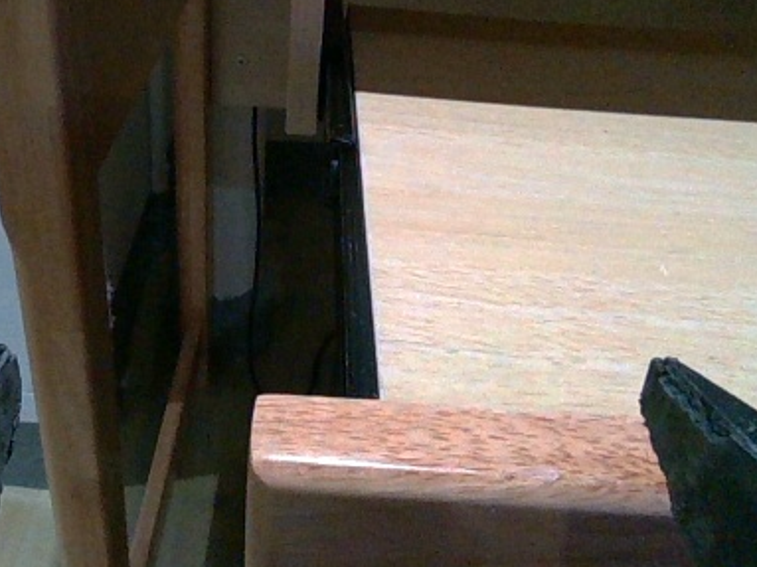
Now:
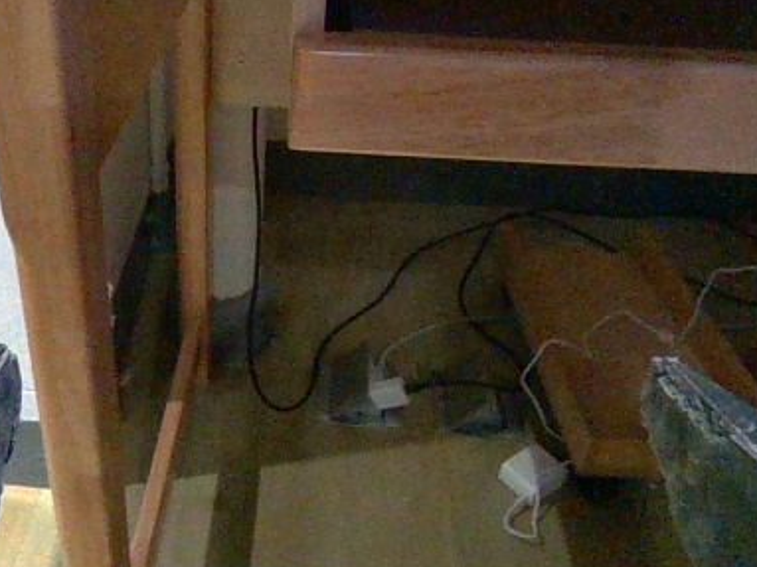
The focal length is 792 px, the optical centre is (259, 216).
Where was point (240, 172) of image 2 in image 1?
[240, 173]
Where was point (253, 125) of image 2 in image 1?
[253, 125]
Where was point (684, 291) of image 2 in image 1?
hidden
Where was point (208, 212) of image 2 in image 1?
[208, 212]
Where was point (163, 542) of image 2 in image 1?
[162, 543]
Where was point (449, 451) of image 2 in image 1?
hidden
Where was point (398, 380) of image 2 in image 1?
hidden
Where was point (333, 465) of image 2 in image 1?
hidden
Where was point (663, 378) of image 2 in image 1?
on the gripper
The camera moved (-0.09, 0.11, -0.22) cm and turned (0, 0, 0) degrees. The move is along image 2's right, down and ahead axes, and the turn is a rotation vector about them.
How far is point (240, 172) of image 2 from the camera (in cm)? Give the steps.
Match in image 1: (240, 173)
Lens distortion: small
Corrected for the turn = (240, 173) rotated by (0, 0, 0) degrees = (240, 173)
Parallax in y = 173 - 172 = 1 px, too small to triangulate
Depth: about 95.8 cm
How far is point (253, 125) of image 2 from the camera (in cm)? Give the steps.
Match in image 1: (253, 125)
Lens distortion: small
Corrected for the turn = (253, 125) rotated by (0, 0, 0) degrees = (253, 125)
Parallax in x = 253 - 253 = 0 px, too small to triangulate
Depth: about 92.5 cm
